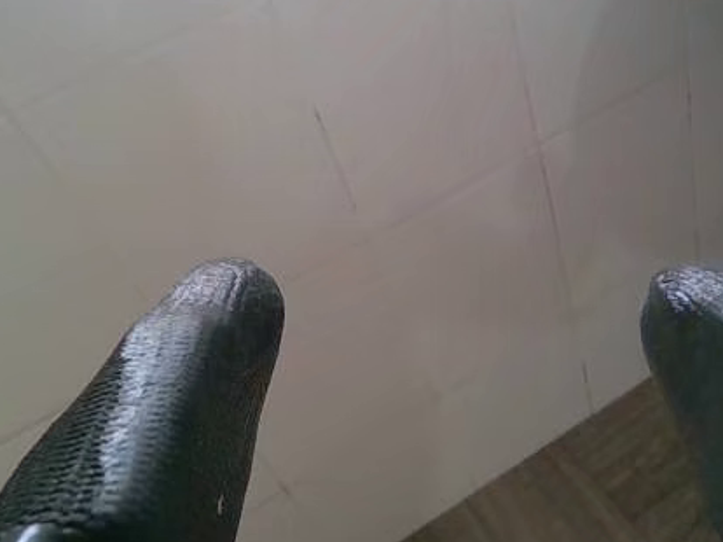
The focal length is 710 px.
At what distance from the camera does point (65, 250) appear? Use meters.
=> 0.554 m.
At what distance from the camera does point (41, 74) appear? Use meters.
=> 0.480 m.
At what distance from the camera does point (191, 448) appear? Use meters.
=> 0.069 m.
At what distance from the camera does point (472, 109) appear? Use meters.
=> 0.635 m.
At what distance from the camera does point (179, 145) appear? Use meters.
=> 0.544 m.
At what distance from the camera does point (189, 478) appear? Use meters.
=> 0.069 m.
